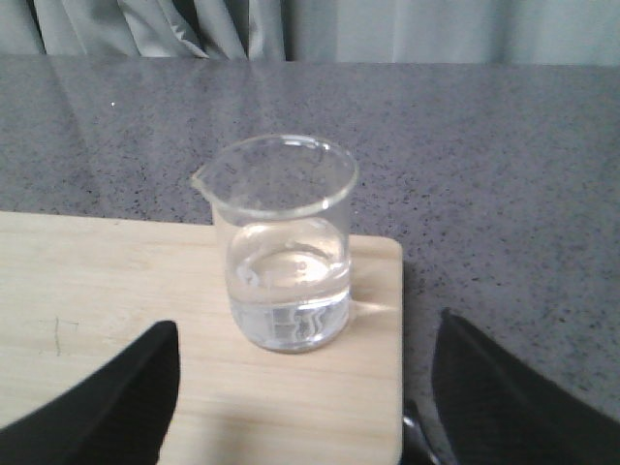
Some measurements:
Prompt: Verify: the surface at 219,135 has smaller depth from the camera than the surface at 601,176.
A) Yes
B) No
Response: B

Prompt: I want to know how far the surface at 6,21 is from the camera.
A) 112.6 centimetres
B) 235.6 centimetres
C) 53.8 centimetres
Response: C

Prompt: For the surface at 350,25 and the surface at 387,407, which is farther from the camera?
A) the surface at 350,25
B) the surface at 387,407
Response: A

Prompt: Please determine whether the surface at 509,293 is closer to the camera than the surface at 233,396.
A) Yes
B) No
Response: B

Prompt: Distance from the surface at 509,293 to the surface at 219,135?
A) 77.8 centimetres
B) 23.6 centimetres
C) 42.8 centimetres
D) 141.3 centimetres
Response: B

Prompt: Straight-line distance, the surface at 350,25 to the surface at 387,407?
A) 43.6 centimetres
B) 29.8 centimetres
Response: A

